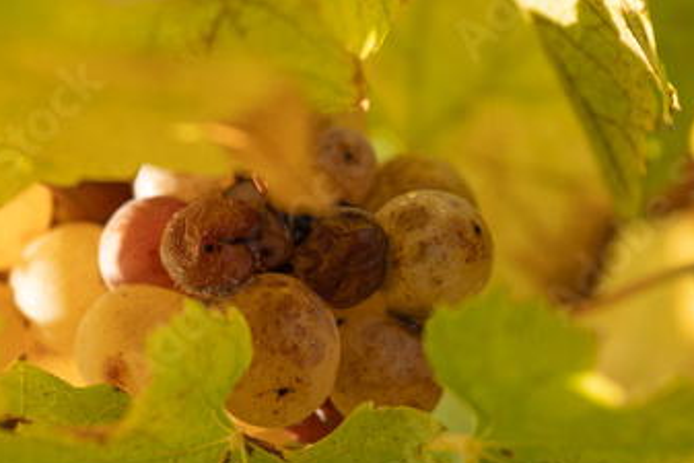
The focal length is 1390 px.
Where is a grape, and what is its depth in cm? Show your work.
Location: (285, 352)
Opposite edges: (276, 426), (291, 278)
Apparent span = sqrt((291 - 276)^2 + (426 - 278)^2) = 149 px
Real span ≈ 1.5 cm
Distance from the camera = focal length * real span / apparent span = 1390 * 1.5 / 149 = 14.0 cm
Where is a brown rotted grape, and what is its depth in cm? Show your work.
Location: (213, 245)
Opposite edges: (176, 282), (252, 206)
Apparent span = sqrt((252 - 176)^2 + (282 - 206)^2) = 107 px
Real span ≈ 1.1 cm
Distance from the camera = focal length * real span / apparent span = 1390 * 1.1 / 107 = 14.3 cm
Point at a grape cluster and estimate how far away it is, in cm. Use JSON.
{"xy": [246, 264], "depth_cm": 14.2}
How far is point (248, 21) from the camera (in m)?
0.142
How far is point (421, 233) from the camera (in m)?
0.147
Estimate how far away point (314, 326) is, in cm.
14.1
